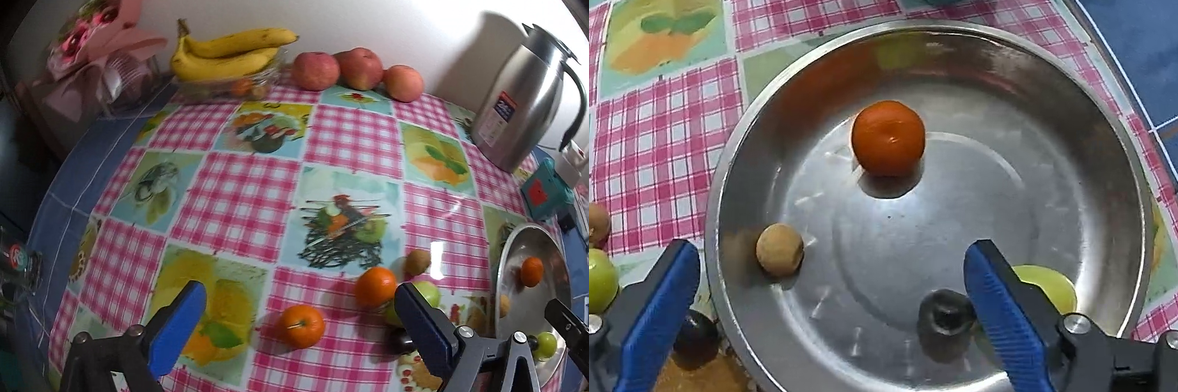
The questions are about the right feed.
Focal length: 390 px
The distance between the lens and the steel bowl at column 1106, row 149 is eighteen centimetres.
